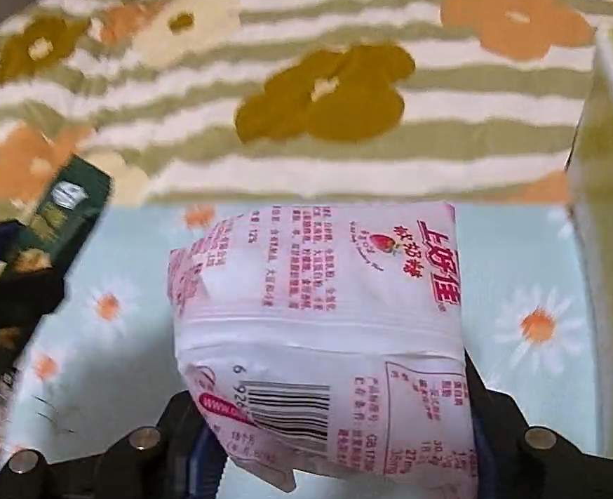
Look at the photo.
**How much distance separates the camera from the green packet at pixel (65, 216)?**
~6.2 inches

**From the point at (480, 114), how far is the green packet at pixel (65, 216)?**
~21.8 inches

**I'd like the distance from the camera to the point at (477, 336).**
~8.8 inches

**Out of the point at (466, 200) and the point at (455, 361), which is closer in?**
the point at (455, 361)

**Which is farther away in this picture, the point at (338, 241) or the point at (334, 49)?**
the point at (334, 49)

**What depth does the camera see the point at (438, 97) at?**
~23.2 inches

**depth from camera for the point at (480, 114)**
~21.8 inches

